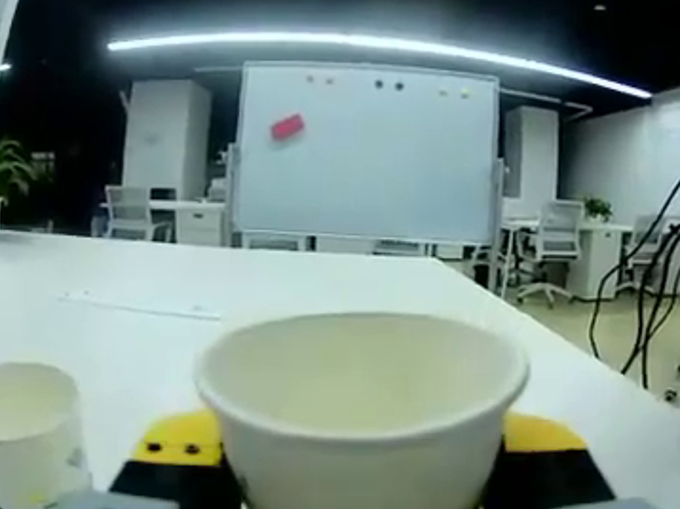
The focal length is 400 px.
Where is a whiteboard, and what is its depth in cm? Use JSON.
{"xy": [394, 150], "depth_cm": 131.7}
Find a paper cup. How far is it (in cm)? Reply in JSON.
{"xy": [339, 464], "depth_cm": 5.6}
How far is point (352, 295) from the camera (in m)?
0.68
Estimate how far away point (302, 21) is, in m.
3.65
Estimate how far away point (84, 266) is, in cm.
68.9
